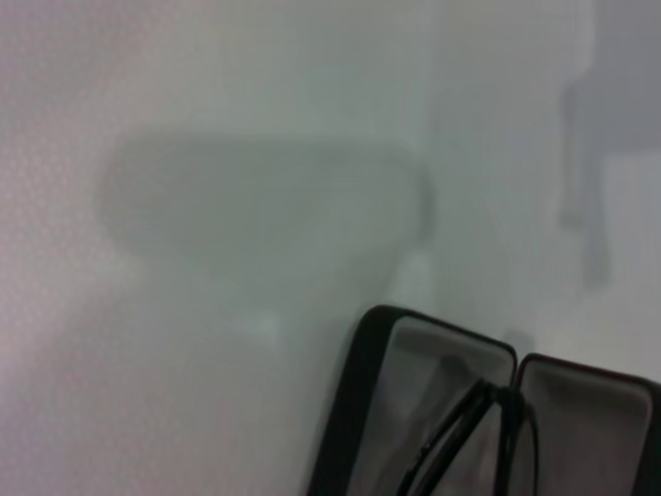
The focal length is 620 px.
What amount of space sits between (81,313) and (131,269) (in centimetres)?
1.5

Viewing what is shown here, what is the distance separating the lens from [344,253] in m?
0.183

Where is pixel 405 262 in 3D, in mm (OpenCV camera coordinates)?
(21, 4, 197)

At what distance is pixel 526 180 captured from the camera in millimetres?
227

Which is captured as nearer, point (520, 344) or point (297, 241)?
point (297, 241)

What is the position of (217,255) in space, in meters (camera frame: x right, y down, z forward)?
(-0.031, 0.002, 0.160)

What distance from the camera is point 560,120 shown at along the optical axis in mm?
234

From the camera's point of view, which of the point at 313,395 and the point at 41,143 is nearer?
the point at 41,143

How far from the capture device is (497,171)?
0.712ft

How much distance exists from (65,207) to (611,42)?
213 millimetres

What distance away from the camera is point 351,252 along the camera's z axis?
18.4 cm

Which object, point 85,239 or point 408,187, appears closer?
point 85,239

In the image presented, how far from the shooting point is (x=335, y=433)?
180 mm

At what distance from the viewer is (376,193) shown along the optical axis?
18.7 centimetres

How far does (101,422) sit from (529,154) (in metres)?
0.165

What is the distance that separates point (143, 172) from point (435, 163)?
9.4 centimetres

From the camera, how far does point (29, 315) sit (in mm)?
136

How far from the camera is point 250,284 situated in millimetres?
166

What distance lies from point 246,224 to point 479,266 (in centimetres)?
9.2

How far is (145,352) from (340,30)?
10.0cm

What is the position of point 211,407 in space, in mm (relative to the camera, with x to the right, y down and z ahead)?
(-33, 41, 163)
